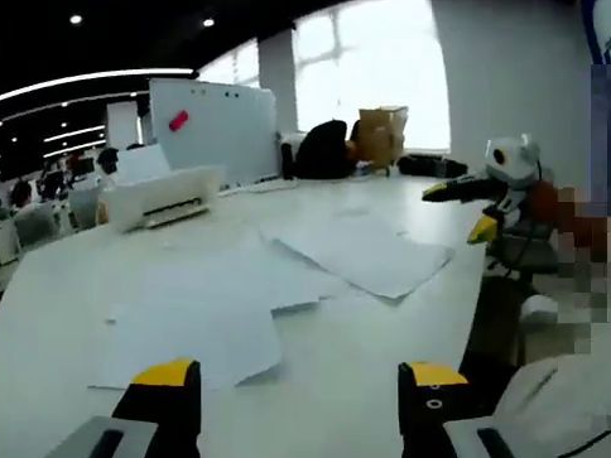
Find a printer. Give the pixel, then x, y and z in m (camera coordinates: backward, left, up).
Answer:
(163, 197), at (-0.799, 0.475, 0.111)

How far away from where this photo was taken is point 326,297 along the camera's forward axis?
32.8 cm

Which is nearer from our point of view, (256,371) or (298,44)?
(256,371)

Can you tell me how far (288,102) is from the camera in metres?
3.056

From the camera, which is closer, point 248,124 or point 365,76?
point 248,124

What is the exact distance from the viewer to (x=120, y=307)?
0.998 ft

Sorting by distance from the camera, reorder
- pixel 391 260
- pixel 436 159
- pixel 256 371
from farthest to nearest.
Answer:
pixel 436 159 → pixel 391 260 → pixel 256 371

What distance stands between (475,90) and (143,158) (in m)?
2.516

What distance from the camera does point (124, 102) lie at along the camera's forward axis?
4297 mm

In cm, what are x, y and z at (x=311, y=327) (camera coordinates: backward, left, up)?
(-27.0, -0.7, -10.5)

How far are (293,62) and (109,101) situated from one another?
13.801ft

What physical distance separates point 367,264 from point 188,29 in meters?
3.819

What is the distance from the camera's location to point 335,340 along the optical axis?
248mm

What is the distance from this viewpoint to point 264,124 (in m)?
1.592

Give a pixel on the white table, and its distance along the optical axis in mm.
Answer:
[308,443], 138 mm

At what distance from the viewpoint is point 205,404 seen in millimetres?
170

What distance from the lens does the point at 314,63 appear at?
8.825 ft

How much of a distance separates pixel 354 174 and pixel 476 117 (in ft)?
4.645

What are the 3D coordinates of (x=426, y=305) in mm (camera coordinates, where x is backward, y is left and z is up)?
(-288, -146, -91)
